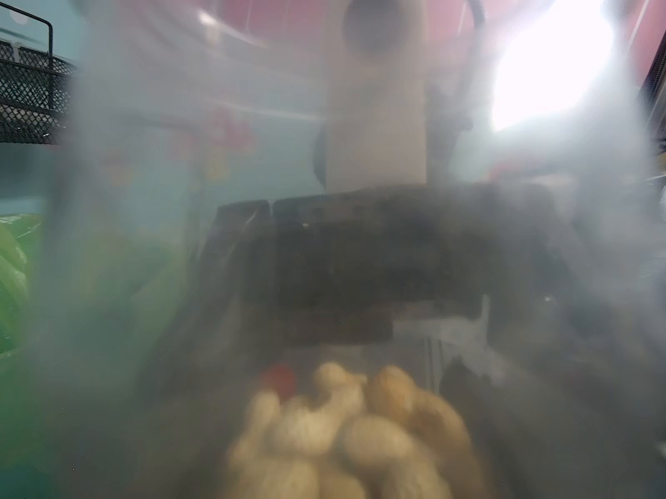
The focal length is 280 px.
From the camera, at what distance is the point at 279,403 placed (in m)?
0.096

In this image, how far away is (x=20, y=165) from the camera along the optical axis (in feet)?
1.583

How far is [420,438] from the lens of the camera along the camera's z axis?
6.7 centimetres

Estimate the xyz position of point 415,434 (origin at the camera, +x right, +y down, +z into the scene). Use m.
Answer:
(0.020, 0.042, 0.068)

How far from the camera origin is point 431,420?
90mm

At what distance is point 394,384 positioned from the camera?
0.318ft

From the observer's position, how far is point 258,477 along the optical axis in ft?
0.200

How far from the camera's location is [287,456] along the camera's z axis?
6.6 centimetres

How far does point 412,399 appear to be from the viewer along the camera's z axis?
9.6cm

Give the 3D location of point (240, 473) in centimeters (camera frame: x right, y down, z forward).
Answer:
(-2.1, 4.7, 6.6)

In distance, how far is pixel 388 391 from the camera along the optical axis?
3.59 inches
